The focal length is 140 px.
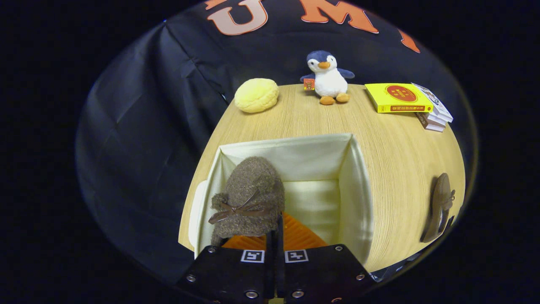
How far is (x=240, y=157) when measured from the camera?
20.9 centimetres

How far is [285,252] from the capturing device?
0.064 m

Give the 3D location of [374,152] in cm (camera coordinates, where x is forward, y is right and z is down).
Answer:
(29.6, 26.2, -1.5)

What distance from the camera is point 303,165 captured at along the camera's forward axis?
0.736 feet

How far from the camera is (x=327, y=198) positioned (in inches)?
10.07

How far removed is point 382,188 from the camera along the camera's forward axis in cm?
24.6

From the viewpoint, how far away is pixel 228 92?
84.0 cm

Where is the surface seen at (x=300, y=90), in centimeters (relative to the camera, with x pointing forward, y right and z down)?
(50.9, 10.6, -31.8)

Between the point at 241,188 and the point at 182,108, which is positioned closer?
the point at 241,188

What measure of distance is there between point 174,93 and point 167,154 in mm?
410

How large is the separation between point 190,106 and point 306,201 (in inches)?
32.81

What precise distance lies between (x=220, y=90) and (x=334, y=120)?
2.647 ft

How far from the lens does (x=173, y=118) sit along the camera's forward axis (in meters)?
0.610

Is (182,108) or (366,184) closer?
(366,184)

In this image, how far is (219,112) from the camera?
0.870 m

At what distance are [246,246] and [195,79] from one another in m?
0.941

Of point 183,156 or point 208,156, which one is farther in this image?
point 183,156

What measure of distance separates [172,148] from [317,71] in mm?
808

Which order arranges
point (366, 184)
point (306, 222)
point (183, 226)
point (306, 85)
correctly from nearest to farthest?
1. point (366, 184)
2. point (306, 222)
3. point (183, 226)
4. point (306, 85)

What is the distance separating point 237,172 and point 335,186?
20.4cm

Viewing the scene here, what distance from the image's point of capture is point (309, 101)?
46.0cm

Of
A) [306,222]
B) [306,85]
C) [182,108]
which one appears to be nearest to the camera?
[306,222]

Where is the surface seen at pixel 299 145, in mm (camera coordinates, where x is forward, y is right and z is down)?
(174, 32, -18)
